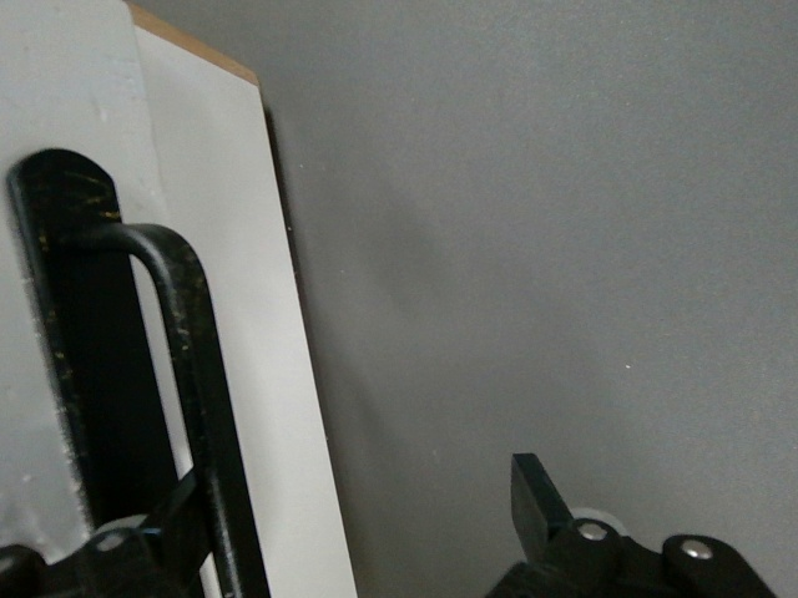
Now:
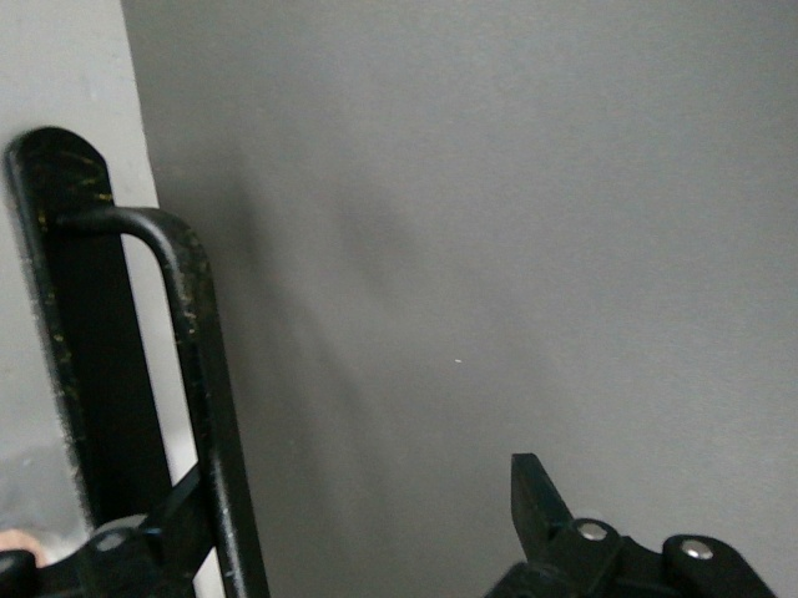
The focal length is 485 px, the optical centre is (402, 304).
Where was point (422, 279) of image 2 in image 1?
[590, 279]
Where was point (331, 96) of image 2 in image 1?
[493, 82]
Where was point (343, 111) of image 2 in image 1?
[507, 97]
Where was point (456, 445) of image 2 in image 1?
[623, 461]
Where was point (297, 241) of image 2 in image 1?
[450, 238]
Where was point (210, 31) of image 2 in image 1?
[362, 19]
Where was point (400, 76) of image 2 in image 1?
[574, 57]
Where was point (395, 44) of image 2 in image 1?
[569, 21]
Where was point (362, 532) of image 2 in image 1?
[509, 553]
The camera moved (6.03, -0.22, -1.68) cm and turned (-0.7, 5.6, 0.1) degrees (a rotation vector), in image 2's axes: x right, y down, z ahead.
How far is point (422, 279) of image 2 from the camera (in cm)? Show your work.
Same point in image 1: (590, 279)
Lens distortion: small
With the camera's turn undone = (590, 279) rotated by (0.7, -5.6, -0.1) degrees = (537, 274)
Shift in x = 537 − 422 = 115 px
Pixels from centre = 537 − 402 = 135 px
Depth = (focal length × move right − pixels from centre × move ahead) ÷ shift = (485 × 6.03 − 135 × (-1.68)) ÷ 115 = (2924.55 − (-226.8)) ÷ 115 = 3151.35 ÷ 115 = 27.4 cm
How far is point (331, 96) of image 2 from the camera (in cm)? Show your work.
Same point in image 1: (493, 82)
Lens distortion: small
With the camera's turn undone = (493, 82) rotated by (0.7, -5.6, -0.1) degrees = (445, 78)
Shift in x = 445 − 331 = 114 px
Pixels from centre = 445 − 402 = 43 px
Depth = (focal length × move right − pixels from centre × move ahead) ÷ shift = (485 × 6.03 − 43 × (-1.68)) ÷ 114 = (2924.55 − (-72.24)) ÷ 114 = 2996.79 ÷ 114 = 26.3 cm
